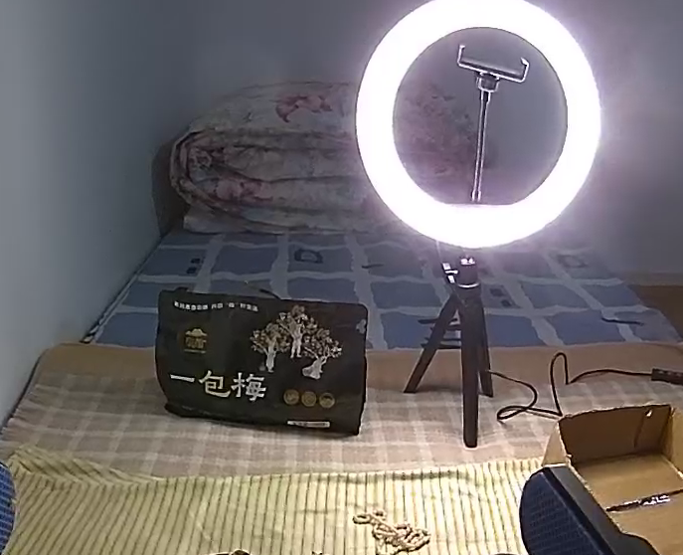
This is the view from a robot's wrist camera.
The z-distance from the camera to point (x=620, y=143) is 1.90 m.
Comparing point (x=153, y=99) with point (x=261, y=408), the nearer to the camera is point (x=261, y=408).
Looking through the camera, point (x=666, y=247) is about 2.05 m away.
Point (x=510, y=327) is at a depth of 0.98 m.
